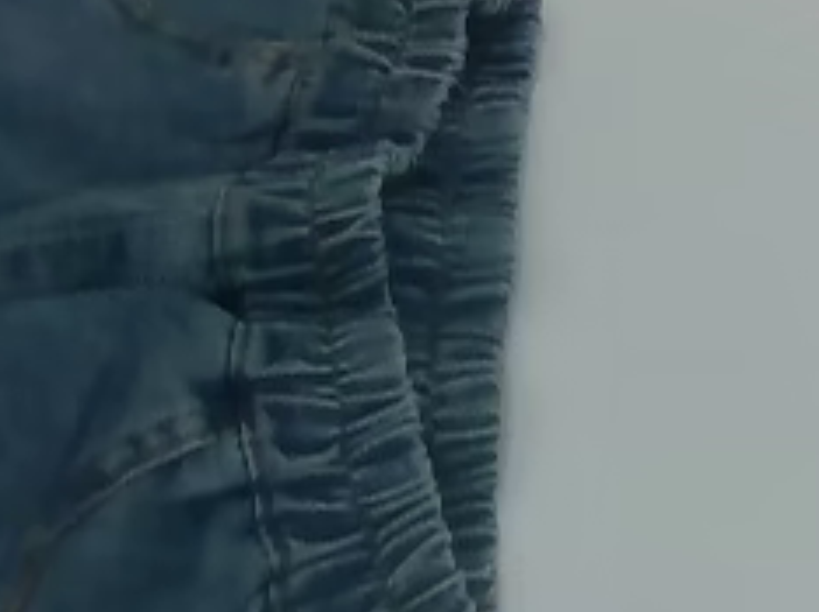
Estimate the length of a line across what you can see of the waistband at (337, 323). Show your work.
Real size ≈ 6.6 cm
Endpoints: (241, 317), (503, 336)
Size in the image = √((503 - 241)² + (336 - 317)²) = 263 px
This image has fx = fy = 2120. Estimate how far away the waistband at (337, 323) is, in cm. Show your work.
Depth = focal length · real size / size in the image = 2120 · 6.6 / 263 = 53.2 cm
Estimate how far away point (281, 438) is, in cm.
50.7
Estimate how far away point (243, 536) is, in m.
0.50
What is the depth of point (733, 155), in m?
0.56
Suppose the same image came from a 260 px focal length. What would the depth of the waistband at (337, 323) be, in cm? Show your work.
Depth = focal length · real size / size in the image = 260 · 6.6 / 263 = 6.5 cm
